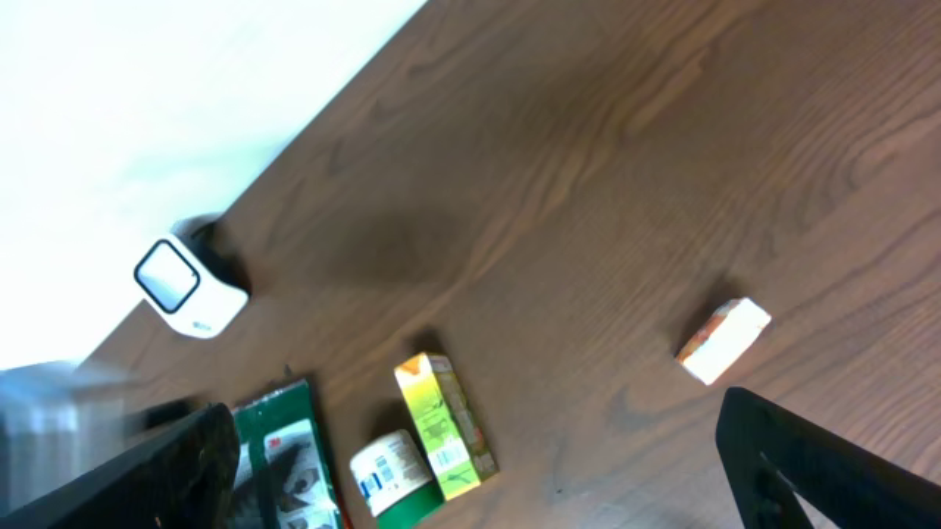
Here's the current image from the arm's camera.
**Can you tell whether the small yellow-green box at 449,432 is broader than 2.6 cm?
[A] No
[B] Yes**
B

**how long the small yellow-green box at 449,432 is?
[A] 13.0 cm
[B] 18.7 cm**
A

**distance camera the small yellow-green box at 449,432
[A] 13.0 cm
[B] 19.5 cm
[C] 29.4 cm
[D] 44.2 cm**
D

